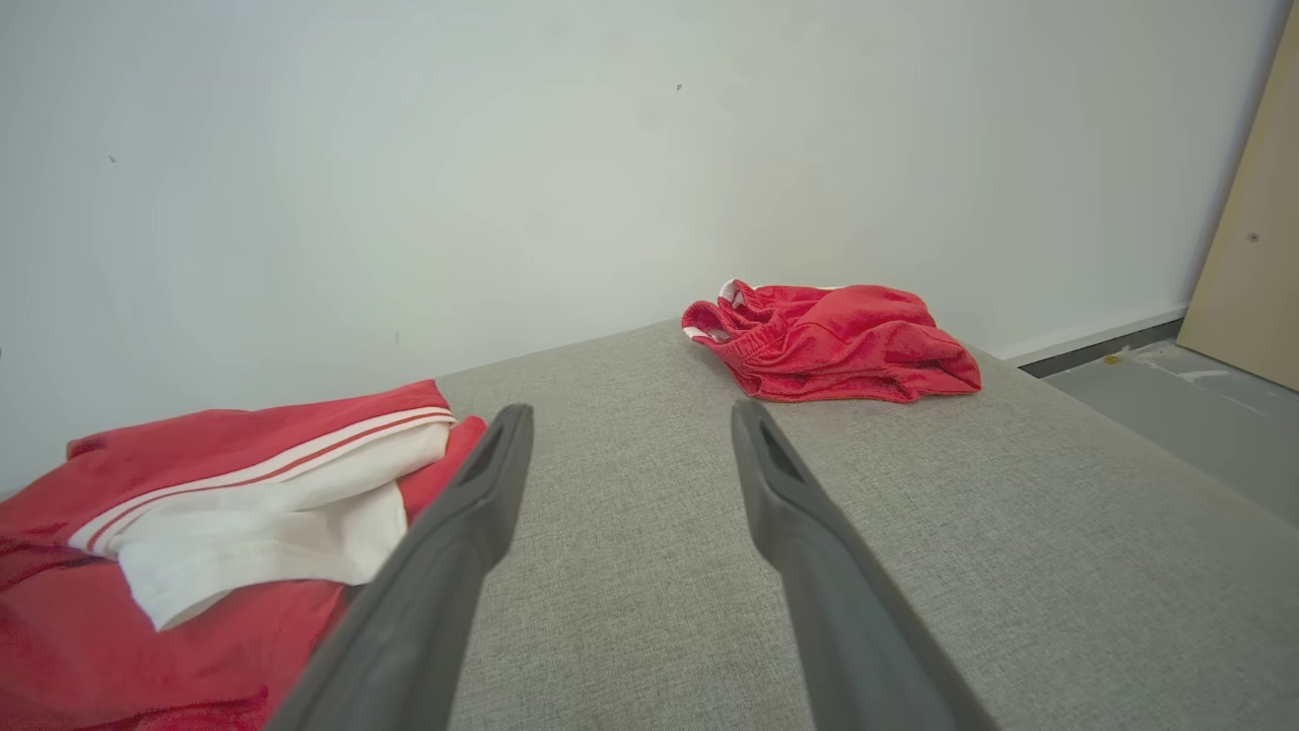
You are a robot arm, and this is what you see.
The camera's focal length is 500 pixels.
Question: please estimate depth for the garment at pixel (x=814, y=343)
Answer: approximately 0.310 metres

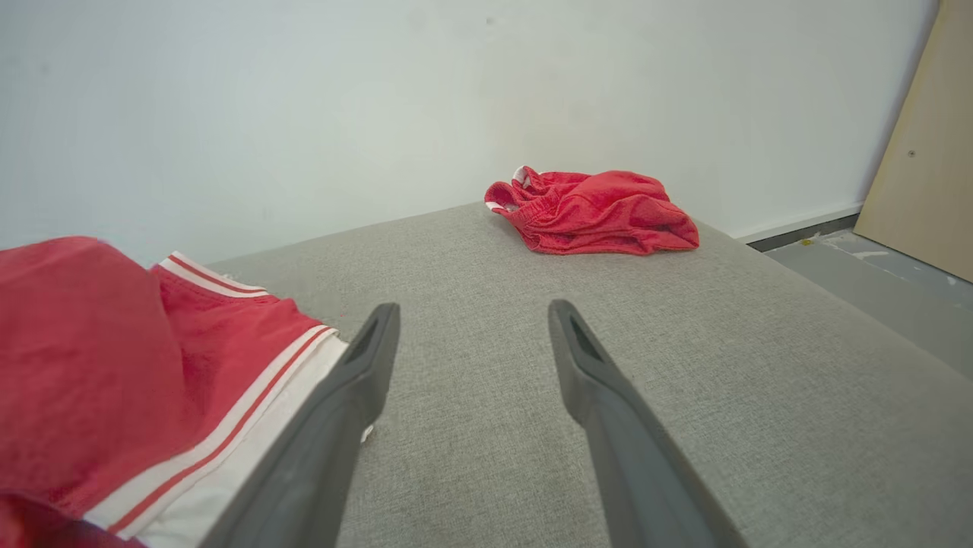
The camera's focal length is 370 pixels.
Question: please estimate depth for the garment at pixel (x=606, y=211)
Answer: approximately 0.312 metres

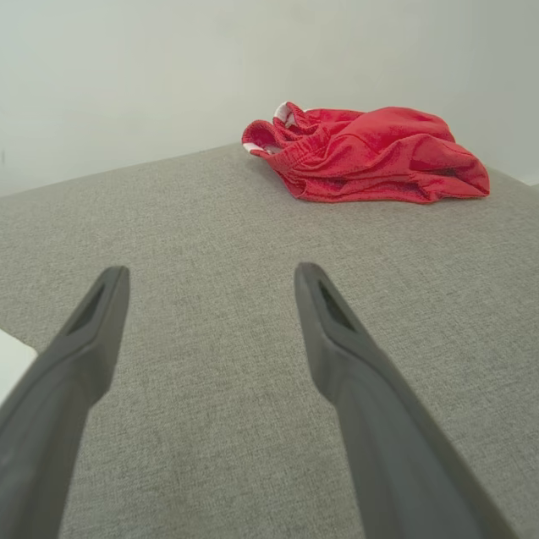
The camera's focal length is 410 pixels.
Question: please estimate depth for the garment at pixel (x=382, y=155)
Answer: approximately 0.303 metres

